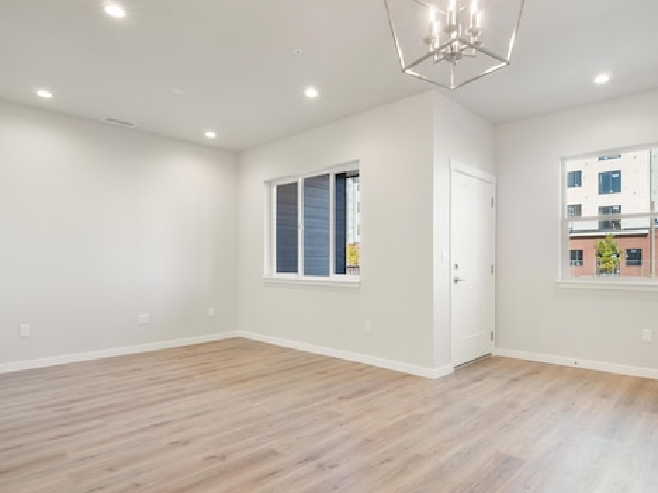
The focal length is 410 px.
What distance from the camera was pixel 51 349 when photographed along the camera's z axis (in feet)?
16.1

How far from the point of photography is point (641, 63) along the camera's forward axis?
337 cm

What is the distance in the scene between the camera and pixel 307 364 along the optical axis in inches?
184

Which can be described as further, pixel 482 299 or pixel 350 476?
pixel 482 299

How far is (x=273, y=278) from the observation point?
604cm

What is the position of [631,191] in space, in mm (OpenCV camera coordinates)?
(3143, -563, 4066)

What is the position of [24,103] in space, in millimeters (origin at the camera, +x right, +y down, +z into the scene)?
(-3261, -1530, 4863)

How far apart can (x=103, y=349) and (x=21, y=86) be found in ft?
9.71

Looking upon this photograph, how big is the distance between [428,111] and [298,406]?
3030 mm

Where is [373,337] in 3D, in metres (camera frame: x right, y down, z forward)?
(0.51, 1.04, 4.59)

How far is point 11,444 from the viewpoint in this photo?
276 centimetres

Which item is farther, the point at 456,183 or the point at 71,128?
the point at 71,128

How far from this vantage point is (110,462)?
2.46 m

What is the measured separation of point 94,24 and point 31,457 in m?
2.93

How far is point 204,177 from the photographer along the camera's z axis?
20.8 feet

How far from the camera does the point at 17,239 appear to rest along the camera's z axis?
4.80m

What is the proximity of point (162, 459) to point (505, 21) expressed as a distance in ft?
11.9

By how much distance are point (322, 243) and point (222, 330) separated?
217 cm

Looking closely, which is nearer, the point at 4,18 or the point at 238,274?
the point at 4,18

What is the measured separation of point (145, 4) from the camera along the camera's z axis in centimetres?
294

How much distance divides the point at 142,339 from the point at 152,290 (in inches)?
25.7

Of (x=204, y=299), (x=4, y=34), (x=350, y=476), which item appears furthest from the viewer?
(x=204, y=299)

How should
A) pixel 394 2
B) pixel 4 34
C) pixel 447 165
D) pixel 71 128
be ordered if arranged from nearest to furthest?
pixel 394 2 < pixel 4 34 < pixel 447 165 < pixel 71 128
